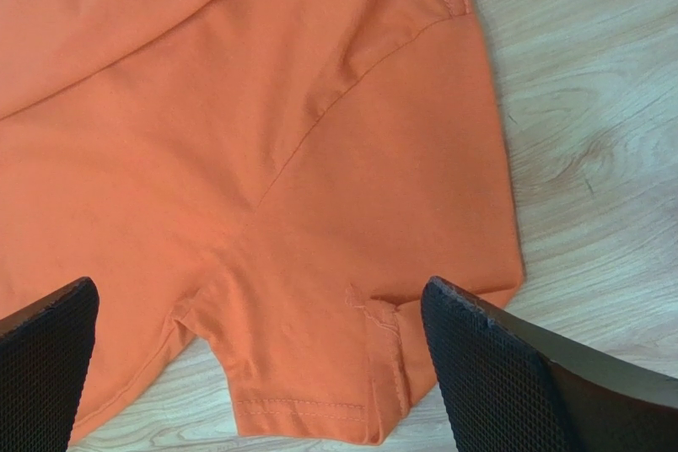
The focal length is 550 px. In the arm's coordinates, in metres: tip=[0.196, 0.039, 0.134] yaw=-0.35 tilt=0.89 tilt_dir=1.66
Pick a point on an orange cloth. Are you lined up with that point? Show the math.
Orange cloth: pixel (187, 121)
Where the gripper would land if lowered vertically: (390, 227)
Gap right in the picture ≈ -0.118 m
Gap up in the picture ≈ 0.055 m
Picture right, in the arm's axes = (cos(yaw), sin(yaw)) = (cos(-0.35), sin(-0.35)) = (0.939, -0.343)
Picture up, in the arm's axes = (-sin(yaw), cos(yaw)) = (0.343, 0.939)
Move = gap right × picture right + gap up × picture up = -0.118 × (0.939, -0.343) + 0.055 × (0.343, 0.939) = (-0.092, 0.092) m
New position = tip + move = (0.196, 0.039) + (-0.092, 0.092) = (0.104, 0.131) m
Length of the move = √((-0.092)² + 0.092²) = 0.130 m
Lined up (within 0.02 m)? 0.130 ≥ 0.02, so no
